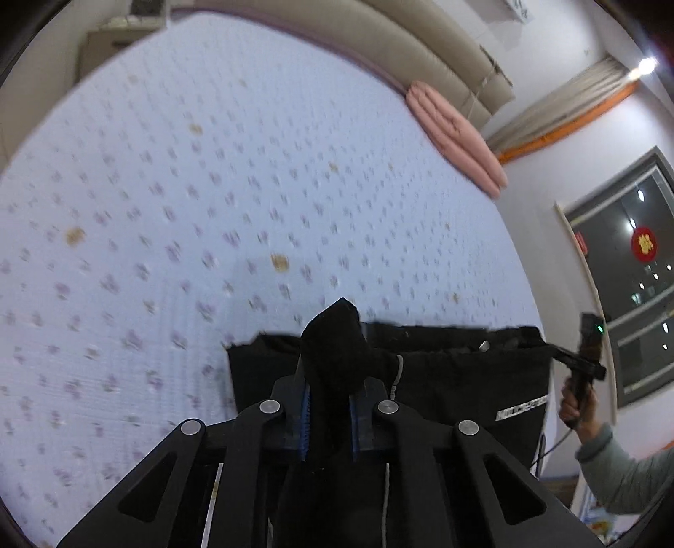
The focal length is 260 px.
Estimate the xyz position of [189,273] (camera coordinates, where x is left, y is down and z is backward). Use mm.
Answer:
(122, -12, -197)

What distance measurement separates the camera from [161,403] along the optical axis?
0.143 m

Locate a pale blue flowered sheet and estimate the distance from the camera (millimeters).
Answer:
(210, 202), 237 millimeters

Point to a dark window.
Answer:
(632, 270)

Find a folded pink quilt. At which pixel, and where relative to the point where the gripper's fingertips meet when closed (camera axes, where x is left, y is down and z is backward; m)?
[458, 135], offset (-0.493, -0.633, -0.673)

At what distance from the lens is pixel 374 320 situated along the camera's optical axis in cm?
29.6

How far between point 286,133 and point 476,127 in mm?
1541

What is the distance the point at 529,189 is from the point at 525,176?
11.9cm

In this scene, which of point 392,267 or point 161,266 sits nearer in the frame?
point 161,266

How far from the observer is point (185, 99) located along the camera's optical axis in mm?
268

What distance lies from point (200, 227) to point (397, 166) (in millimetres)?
474

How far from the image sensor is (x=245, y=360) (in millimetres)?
168

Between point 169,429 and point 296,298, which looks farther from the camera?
point 296,298

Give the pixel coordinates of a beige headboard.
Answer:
(429,47)

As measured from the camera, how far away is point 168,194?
0.211 meters

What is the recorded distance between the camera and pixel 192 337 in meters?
0.178

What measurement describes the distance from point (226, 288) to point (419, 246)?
0.339 metres

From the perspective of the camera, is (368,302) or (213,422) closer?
(213,422)

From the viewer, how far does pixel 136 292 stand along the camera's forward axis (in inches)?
6.39

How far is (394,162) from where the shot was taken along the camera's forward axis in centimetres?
54.3

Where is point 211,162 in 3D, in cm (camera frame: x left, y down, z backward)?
(14.4, -14.8, -25.8)
